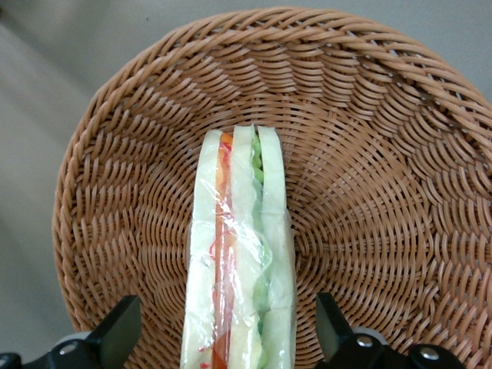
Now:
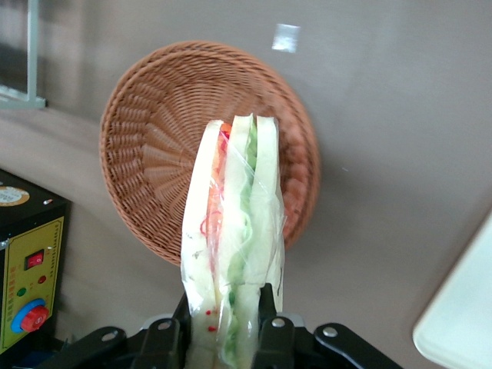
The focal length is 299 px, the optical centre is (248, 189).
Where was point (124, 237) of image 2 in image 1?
[54, 290]
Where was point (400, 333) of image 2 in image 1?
out of view
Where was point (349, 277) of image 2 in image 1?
out of view
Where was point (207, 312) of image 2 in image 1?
moved
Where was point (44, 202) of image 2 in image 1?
out of view
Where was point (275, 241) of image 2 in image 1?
moved
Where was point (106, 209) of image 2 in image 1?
[39, 234]
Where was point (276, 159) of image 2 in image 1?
moved
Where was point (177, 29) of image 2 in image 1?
out of view
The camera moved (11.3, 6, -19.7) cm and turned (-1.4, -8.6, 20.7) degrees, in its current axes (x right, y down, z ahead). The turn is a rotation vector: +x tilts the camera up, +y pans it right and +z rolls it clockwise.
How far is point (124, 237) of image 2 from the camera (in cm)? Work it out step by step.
Match in image 1: (54, 290)
Lens distortion: small
Without the rotation = (54, 290) rotated by (1.4, 8.6, -20.7) degrees = (155, 325)
Disparity in y = 325 − 237 = 88 px
Pixels from centre = 325 − 189 = 136 px
Depth = (focal length × move down − pixels from centre × move ahead) ÷ disparity = (299 × 6 − 136 × (-19.7)) ÷ 88 = (1794 − (-2679.2)) ÷ 88 = 4473.2 ÷ 88 = 50.8 cm
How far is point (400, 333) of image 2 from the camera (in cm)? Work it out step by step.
Match in image 1: out of view, so can't triangulate
Estimated depth ≈ 42.1 cm
